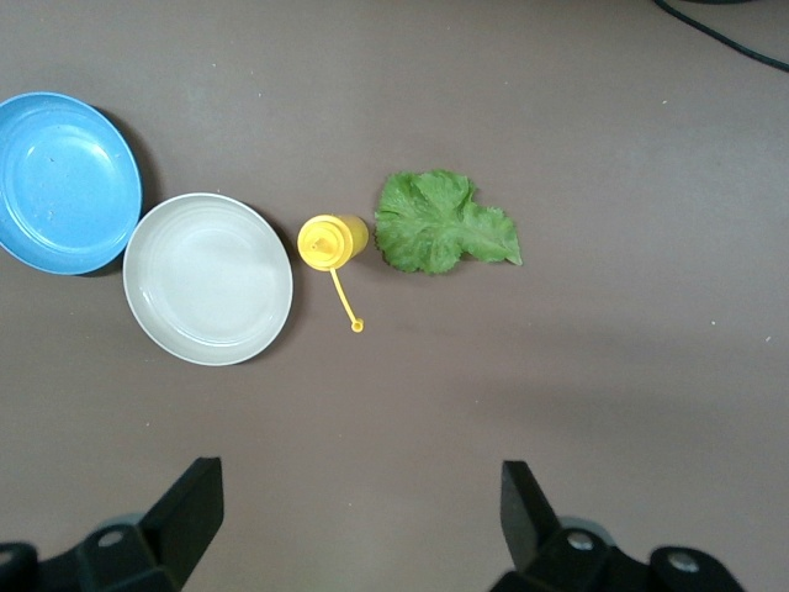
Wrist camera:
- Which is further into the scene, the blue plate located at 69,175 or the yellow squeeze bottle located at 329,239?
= blue plate
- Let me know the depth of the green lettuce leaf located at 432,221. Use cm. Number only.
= 51.8
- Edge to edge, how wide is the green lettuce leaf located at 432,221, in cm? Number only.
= 14.5
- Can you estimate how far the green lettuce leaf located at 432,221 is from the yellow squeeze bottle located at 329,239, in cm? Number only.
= 16.2
